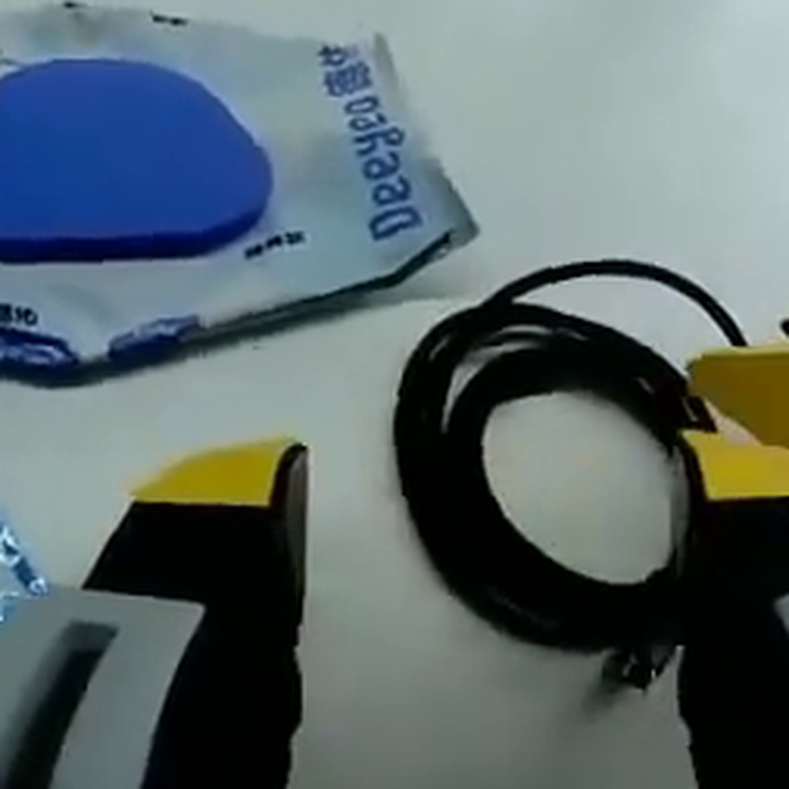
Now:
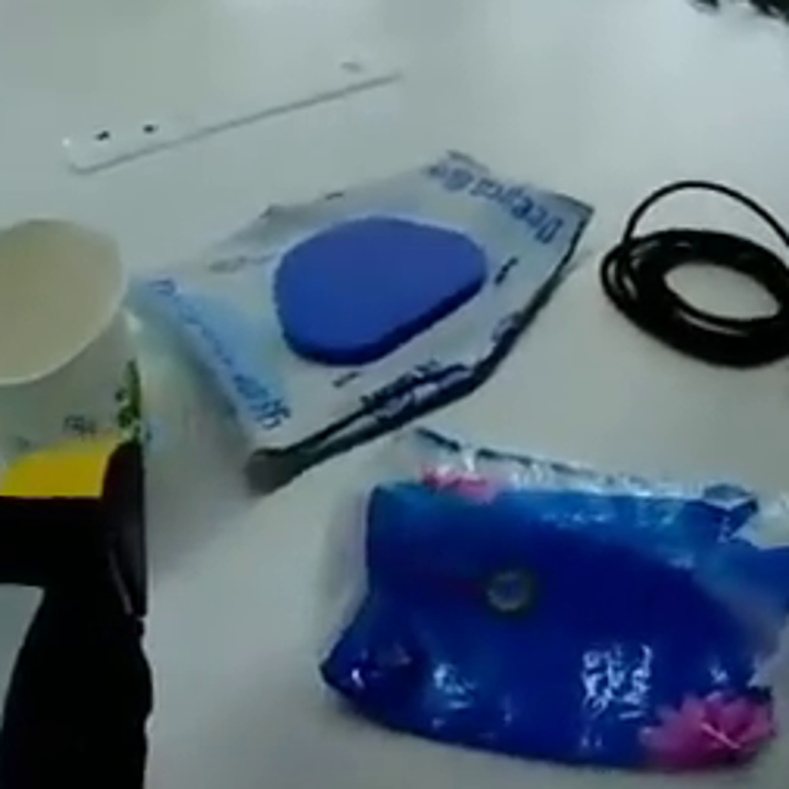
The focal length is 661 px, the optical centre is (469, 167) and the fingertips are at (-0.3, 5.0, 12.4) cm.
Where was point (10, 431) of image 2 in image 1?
out of view
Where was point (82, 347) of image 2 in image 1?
out of view
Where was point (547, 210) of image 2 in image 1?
[411, 190]
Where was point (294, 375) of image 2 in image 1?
out of view
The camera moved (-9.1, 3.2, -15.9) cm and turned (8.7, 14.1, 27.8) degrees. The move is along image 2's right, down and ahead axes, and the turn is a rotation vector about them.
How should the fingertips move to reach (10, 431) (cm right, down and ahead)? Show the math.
Same point in image 1: out of view, so can't triangulate
Depth ≈ 13.5 cm
Right of the camera ≈ -12.3 cm
Down from the camera ≈ 7.1 cm
From the fingertips = (right, down, depth) - fingertips = (-12.3, 7.1, 13.5) - (-0.3, 5.0, 12.4) = (-12.0, 2.1, 1.1) cm
If I closed now, would that point be between the fingertips? no
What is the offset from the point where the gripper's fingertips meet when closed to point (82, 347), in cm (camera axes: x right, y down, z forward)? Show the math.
Same point in image 1: out of view, so can't triangulate
Depth ≈ 14.3 cm
Right of the camera ≈ -9.9 cm
Down from the camera ≈ 4.6 cm
From the fingertips = (right, down, depth) - fingertips = (-9.9, 4.6, 14.3) - (-0.3, 5.0, 12.4) = (-9.6, -0.4, 1.9) cm
If I closed now, would that point be between the fingertips? no
